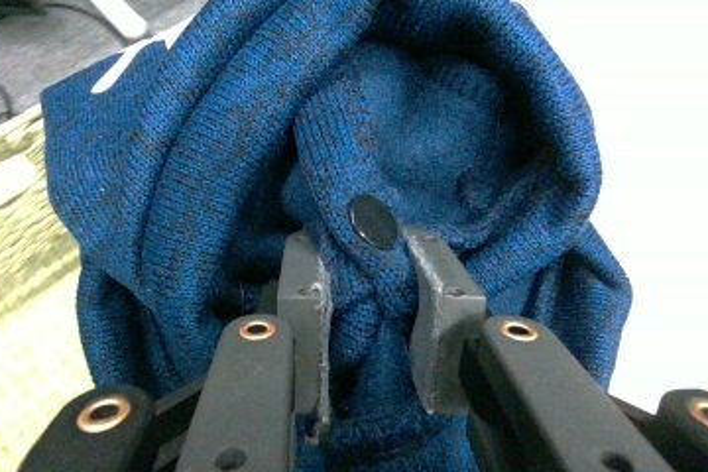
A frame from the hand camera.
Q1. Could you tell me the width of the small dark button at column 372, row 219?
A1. It measures about 1.3cm.

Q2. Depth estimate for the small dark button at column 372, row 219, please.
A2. Estimated at 9.2cm.

